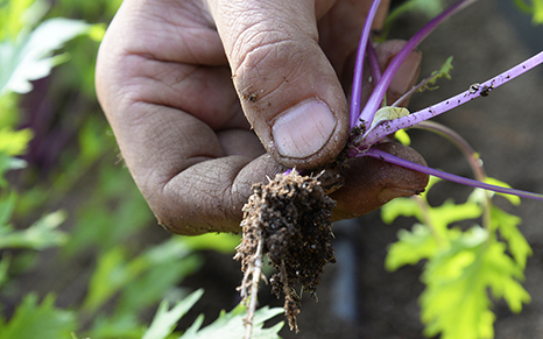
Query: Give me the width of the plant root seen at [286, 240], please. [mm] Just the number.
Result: 25
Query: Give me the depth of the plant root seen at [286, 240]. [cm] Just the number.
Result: 14.9
